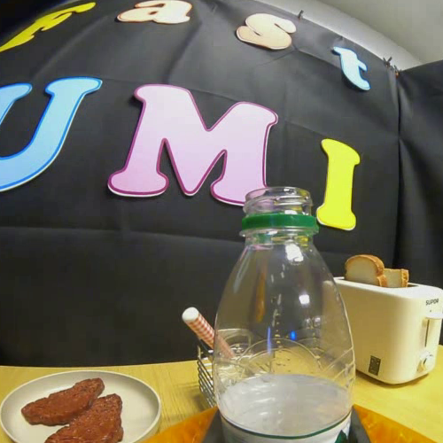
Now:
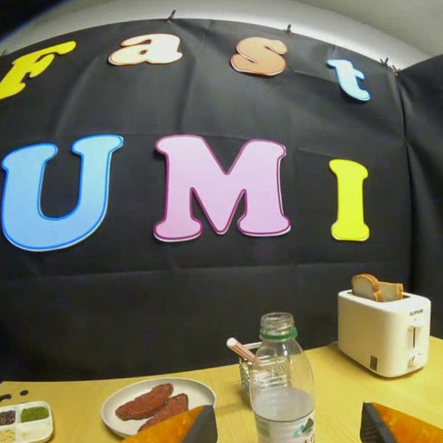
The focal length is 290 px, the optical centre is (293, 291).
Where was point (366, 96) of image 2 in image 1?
[366, 86]
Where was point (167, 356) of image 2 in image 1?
[106, 343]
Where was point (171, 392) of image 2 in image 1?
[100, 392]
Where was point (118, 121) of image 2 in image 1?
[104, 68]
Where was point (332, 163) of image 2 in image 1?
[325, 142]
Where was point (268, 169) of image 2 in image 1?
[256, 134]
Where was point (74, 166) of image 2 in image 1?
[41, 105]
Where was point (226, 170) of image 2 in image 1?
[208, 126]
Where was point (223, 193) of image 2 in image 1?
[200, 150]
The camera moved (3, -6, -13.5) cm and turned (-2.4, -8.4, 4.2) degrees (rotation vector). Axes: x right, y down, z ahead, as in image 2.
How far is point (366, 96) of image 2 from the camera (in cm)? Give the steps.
In image 1: (366, 86)
Lens distortion: too large to triangulate
Estimated depth: about 85.2 cm
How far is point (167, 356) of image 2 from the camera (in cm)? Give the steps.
In image 1: (106, 343)
Lens distortion: too large to triangulate
Estimated depth: about 59.1 cm
